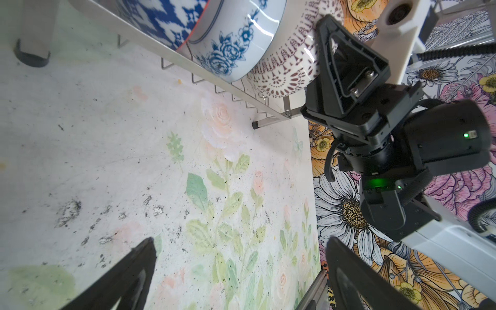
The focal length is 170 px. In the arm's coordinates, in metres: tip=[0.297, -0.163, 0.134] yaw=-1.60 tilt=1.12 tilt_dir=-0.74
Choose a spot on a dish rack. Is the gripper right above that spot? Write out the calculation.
Dish rack: pixel (40, 13)
Spot straight below the gripper: (133, 230)
Offset right in the image ≈ -0.090 m
Offset up in the image ≈ 0.114 m
Image right, in the arm's axes = (cos(yaw), sin(yaw)) = (cos(-1.60), sin(-1.60)) = (-0.029, -1.000)
Image up, in the arm's axes = (-sin(yaw), cos(yaw)) = (1.000, -0.029)
Move = offset right × image right + offset up × image up = -0.090 × (-0.029, -1.000) + 0.114 × (1.000, -0.029) = (0.117, 0.087) m
Goal = tip + move = (0.297, -0.163) + (0.117, 0.087) = (0.414, -0.076) m
Distance to move = √(0.117² + 0.087²) = 0.146 m
Lined up (within 0.02 m)? 0.146 ≥ 0.02, so no
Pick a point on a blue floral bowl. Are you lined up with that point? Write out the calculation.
Blue floral bowl: pixel (231, 38)
Spot straight below the gripper: (133, 230)
Offset right in the image ≈ 0.002 m
Offset up in the image ≈ 0.142 m
Image right, in the arm's axes = (cos(yaw), sin(yaw)) = (cos(-1.60), sin(-1.60)) = (-0.029, -1.000)
Image up, in the arm's axes = (-sin(yaw), cos(yaw)) = (1.000, -0.029)
Move = offset right × image right + offset up × image up = 0.002 × (-0.029, -1.000) + 0.142 × (1.000, -0.029) = (0.142, -0.006) m
Goal = tip + move = (0.297, -0.163) + (0.142, -0.006) = (0.439, -0.169) m
Distance to move = √(0.142² + (-0.006)²) = 0.142 m
Lined up (within 0.02 m)? 0.142 ≥ 0.02, so no
